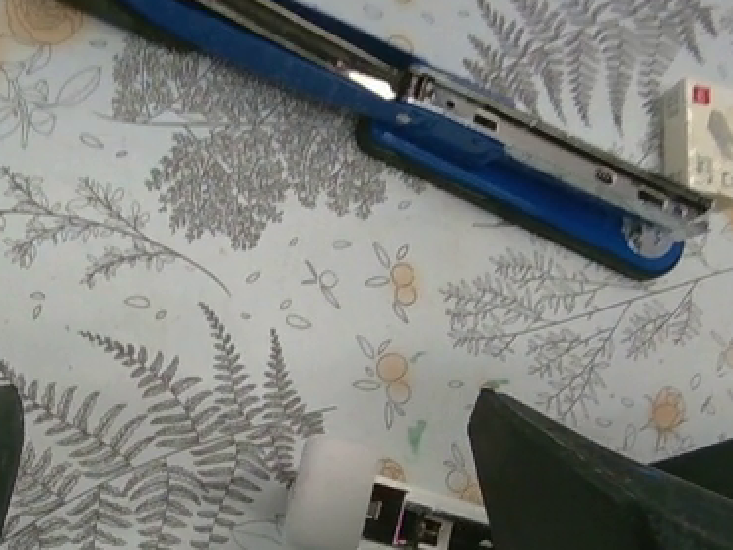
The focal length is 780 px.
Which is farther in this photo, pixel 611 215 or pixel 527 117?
pixel 611 215

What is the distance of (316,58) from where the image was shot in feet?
0.92

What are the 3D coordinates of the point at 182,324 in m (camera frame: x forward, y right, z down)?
(0.266, -0.065, 0.017)

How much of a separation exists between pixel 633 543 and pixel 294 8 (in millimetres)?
232

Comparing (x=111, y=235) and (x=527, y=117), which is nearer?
(x=111, y=235)

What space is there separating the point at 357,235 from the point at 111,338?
0.336ft

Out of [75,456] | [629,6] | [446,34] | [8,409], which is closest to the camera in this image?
[8,409]

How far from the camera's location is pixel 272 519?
0.27 meters

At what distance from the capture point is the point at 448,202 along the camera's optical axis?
0.32 m

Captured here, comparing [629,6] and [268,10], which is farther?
[629,6]

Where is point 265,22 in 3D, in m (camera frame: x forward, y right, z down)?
(0.273, -0.036, -0.088)

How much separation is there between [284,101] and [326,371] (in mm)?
105

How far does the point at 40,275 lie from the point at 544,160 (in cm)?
19.2

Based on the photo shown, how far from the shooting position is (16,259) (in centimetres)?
24.6

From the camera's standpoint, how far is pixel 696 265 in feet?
1.23

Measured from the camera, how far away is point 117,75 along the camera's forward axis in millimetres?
273

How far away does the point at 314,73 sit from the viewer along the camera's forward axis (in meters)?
0.28

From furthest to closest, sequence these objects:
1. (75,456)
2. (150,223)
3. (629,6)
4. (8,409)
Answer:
1. (629,6)
2. (150,223)
3. (75,456)
4. (8,409)

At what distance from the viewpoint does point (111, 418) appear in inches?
9.83

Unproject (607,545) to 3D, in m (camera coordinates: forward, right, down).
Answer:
(0.097, 0.029, 0.033)

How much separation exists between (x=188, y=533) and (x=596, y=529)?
0.19 m

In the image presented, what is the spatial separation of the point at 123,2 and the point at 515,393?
20.9 centimetres

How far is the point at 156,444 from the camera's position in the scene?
255 millimetres
